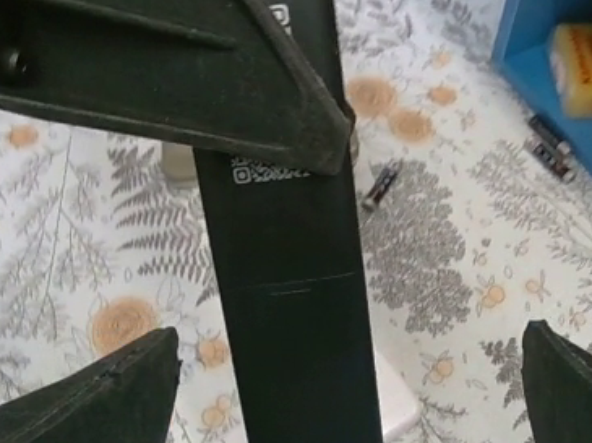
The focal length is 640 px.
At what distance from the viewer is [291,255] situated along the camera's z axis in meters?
0.162

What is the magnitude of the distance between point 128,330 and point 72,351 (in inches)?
1.35

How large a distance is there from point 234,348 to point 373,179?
0.925 feet

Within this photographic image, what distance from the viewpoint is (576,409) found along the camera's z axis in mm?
107

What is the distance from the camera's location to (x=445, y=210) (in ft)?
1.375

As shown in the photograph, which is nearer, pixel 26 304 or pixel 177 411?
pixel 177 411

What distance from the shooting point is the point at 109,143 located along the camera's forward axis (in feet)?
1.529

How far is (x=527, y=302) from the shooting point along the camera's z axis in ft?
1.247

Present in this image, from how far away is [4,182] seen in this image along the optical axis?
45.3cm

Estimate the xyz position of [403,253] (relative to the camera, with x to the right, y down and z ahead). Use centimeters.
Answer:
(6.9, 2.1, 40.4)

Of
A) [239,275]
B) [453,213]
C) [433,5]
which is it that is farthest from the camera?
[433,5]

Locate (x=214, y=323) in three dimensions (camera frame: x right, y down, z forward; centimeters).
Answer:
(-4.8, 6.2, 38.7)

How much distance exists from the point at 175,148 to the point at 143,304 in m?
0.106

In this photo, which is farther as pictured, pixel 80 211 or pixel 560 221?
pixel 80 211

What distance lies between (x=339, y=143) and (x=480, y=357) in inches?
10.04

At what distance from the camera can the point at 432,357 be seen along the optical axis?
0.366 meters

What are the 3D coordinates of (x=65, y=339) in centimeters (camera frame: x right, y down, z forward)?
(-13.6, 7.1, 38.8)

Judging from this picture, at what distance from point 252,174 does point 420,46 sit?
38.1 cm

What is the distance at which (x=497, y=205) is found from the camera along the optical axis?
419 millimetres

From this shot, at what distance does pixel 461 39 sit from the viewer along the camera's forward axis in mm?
502

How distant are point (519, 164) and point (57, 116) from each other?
359 mm

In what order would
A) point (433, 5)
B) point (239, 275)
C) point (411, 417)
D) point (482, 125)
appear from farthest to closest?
point (433, 5)
point (482, 125)
point (411, 417)
point (239, 275)

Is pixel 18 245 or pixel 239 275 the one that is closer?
pixel 239 275
